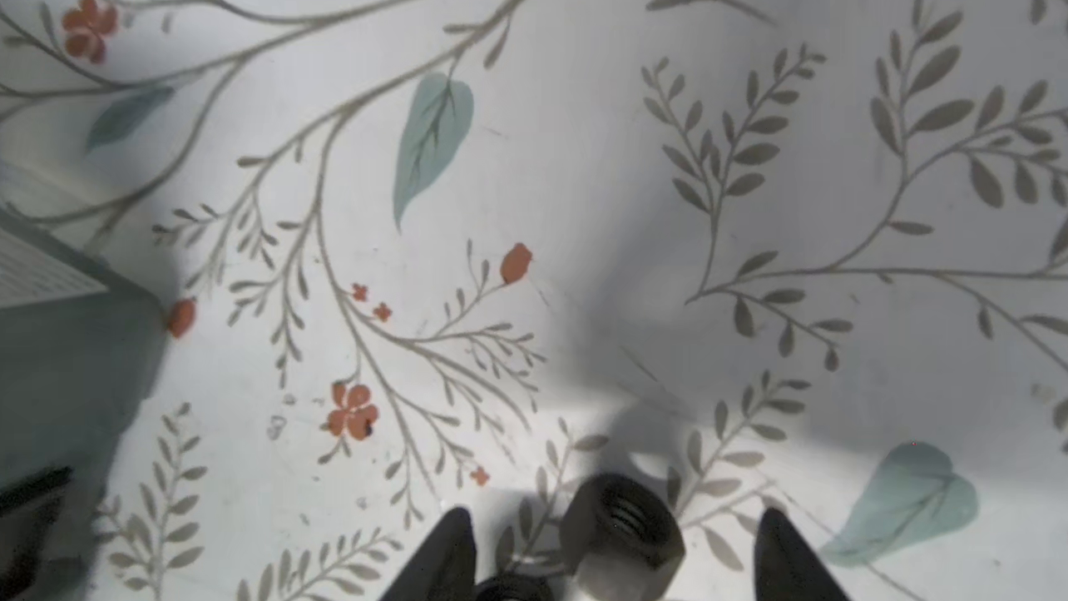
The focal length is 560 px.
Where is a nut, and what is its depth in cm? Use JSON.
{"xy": [624, 553], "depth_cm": 9.8}
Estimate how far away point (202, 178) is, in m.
0.13
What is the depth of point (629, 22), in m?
0.11
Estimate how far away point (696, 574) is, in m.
0.12
